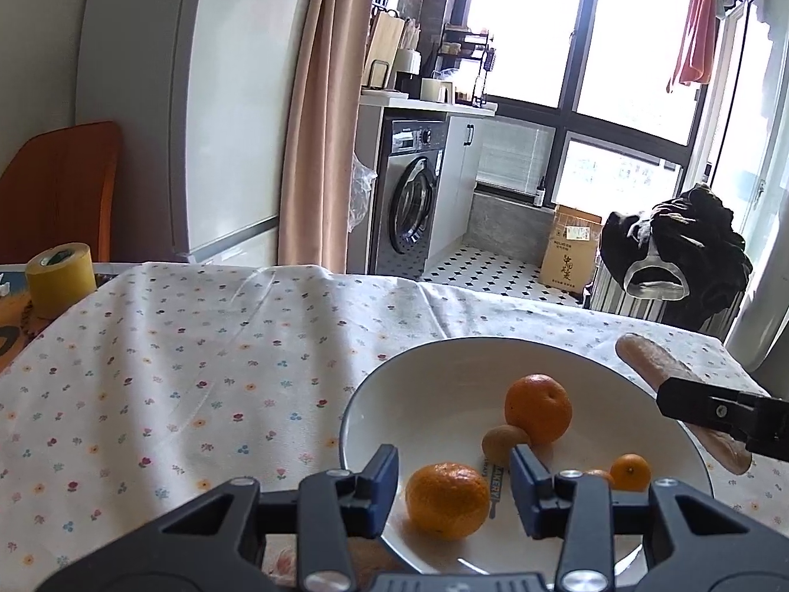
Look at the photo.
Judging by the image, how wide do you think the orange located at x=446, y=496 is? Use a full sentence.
The orange located at x=446, y=496 is roughly 39 millimeters across.
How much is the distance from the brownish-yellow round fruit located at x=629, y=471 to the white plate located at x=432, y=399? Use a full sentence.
The Euclidean distance from the brownish-yellow round fruit located at x=629, y=471 to the white plate located at x=432, y=399 measures 126 millimeters.
